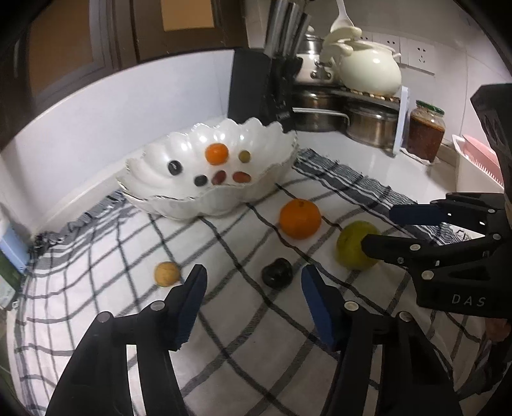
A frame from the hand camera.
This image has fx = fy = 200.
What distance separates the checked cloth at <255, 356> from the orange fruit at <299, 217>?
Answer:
14.0 cm.
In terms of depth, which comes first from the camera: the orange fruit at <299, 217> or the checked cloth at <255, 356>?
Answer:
The checked cloth.
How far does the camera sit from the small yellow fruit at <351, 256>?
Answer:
15.9 cm.
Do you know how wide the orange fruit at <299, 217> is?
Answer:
4.6 cm.
